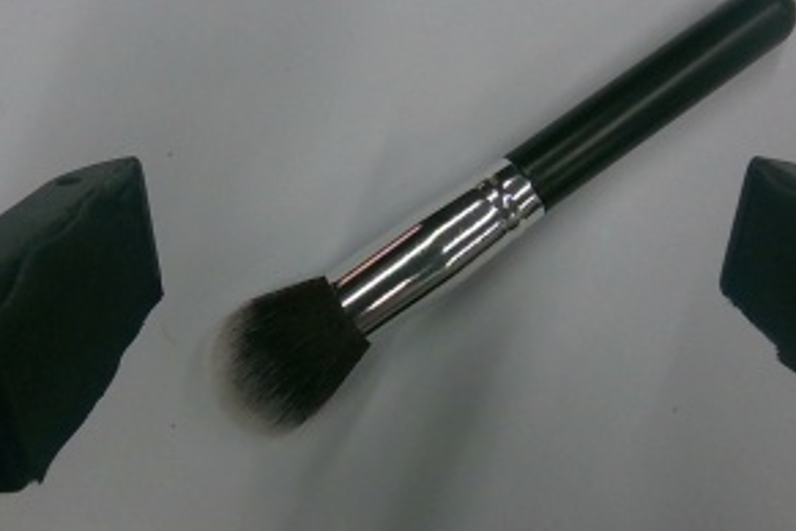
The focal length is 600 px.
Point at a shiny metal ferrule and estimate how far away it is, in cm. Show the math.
Pixel: (433, 250)
Endpoints: (344, 309), (532, 186)
Apparent span = sqrt((532 - 344)**2 + (309 - 186)**2) = 225 px
Physical span ~ 5.1 cm
Depth = focal length * physical span / apparent span = 600 * 5.1 / 225 = 13.6 cm
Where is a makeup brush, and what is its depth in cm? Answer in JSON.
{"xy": [294, 346], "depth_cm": 13.1}
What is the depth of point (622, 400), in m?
0.15
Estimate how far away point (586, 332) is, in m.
0.15
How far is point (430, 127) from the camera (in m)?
0.15
